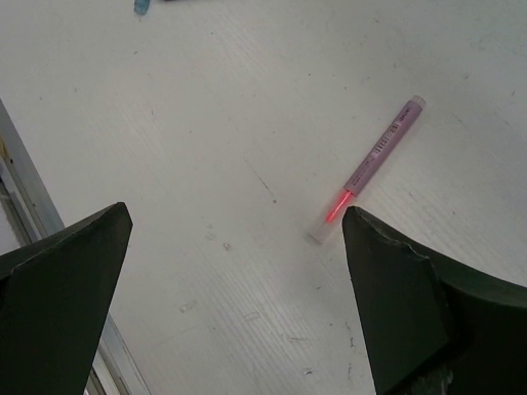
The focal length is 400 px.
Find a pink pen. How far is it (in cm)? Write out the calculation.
Location: (370, 170)
Endpoints: (313, 239), (421, 98)
Span in pixels = sqrt((421 - 313)^2 + (239 - 98)^2) = 178 px
True span ≈ 12.2 cm
Depth = focal length * true span / span in pixels = 400 * 12.2 / 178 = 27.4 cm
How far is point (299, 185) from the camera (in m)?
0.289
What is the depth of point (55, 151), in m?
0.353
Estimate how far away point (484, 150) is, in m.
0.261
